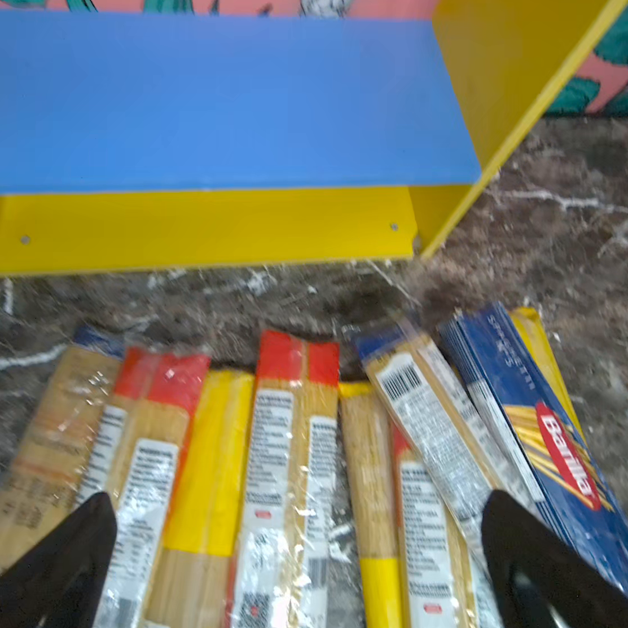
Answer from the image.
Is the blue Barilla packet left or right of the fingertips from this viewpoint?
right
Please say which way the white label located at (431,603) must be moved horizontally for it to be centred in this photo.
left
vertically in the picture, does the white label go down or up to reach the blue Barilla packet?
up
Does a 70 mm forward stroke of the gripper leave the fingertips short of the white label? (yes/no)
yes
